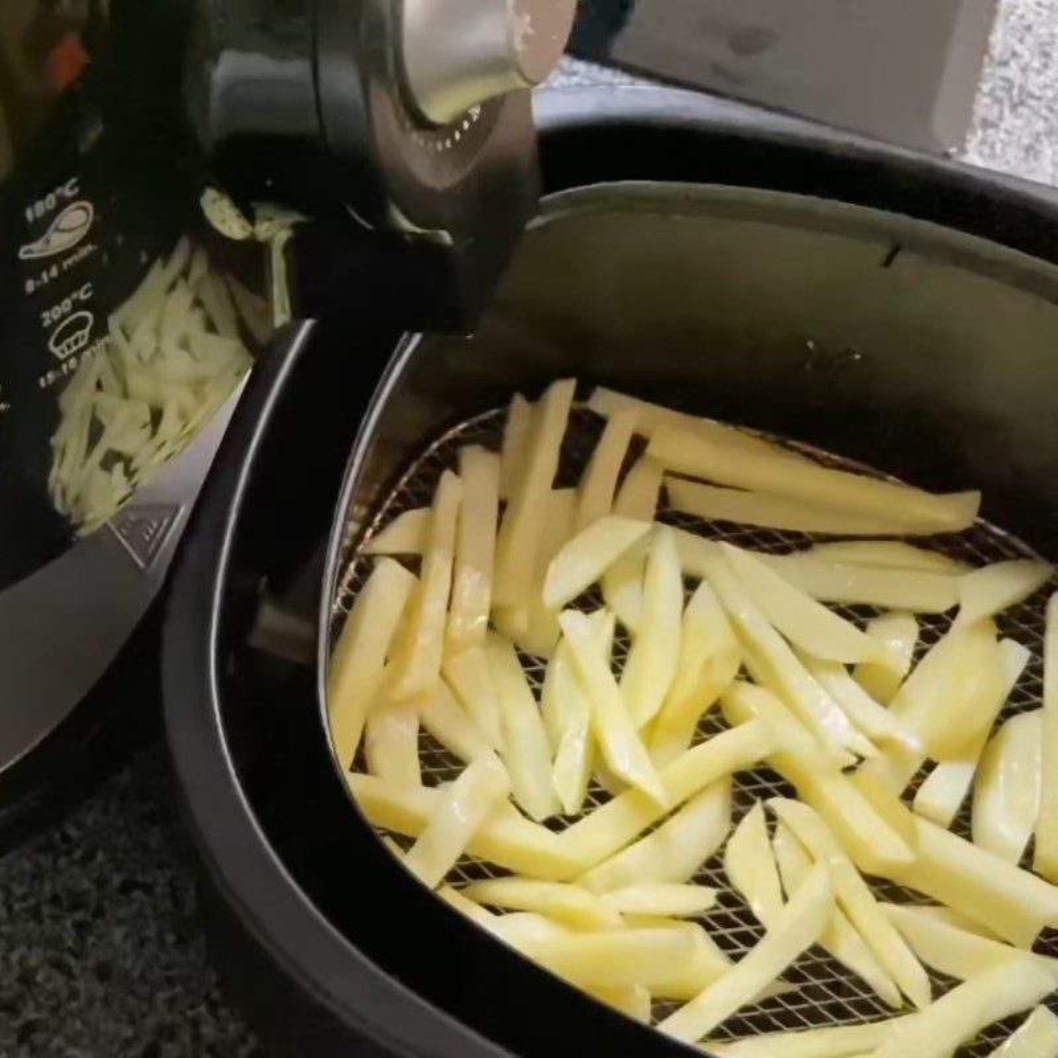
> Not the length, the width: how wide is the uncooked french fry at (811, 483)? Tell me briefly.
About 0.3 inches, judging by the image.
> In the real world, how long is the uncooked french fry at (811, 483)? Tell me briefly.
I'd put the uncooked french fry at (811, 483) at 3.3 inches.
